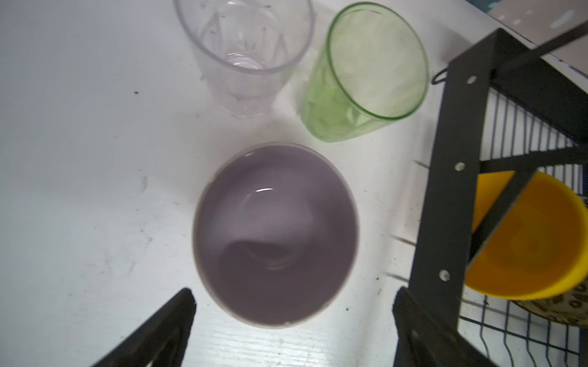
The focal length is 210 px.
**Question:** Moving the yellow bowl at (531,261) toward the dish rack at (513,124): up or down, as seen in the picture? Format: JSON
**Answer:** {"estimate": "up"}

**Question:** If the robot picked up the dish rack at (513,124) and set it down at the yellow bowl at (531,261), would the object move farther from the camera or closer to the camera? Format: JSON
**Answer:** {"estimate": "closer"}

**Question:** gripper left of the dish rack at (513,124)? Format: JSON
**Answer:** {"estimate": true}

